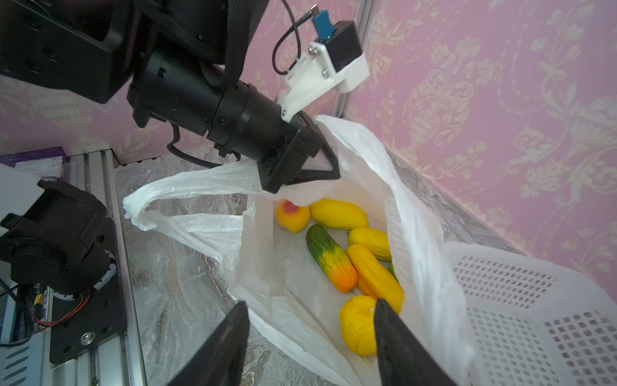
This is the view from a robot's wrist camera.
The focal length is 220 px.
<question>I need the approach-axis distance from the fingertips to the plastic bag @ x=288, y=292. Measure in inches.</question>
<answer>7.2 in more.</answer>
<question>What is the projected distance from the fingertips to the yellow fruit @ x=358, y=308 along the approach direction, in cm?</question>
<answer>14.2 cm more.</answer>
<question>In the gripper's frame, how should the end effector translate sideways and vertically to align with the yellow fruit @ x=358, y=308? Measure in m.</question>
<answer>Shift 0.072 m to the right and 0.197 m down.</answer>
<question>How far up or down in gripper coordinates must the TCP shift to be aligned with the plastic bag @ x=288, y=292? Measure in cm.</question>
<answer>For the arm to point straight at the plastic bag @ x=288, y=292, its up/down shift in the tool frame is 21.6 cm down.</answer>
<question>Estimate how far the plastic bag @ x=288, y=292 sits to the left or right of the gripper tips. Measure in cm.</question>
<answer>Best guess: 3.3 cm to the left.</answer>
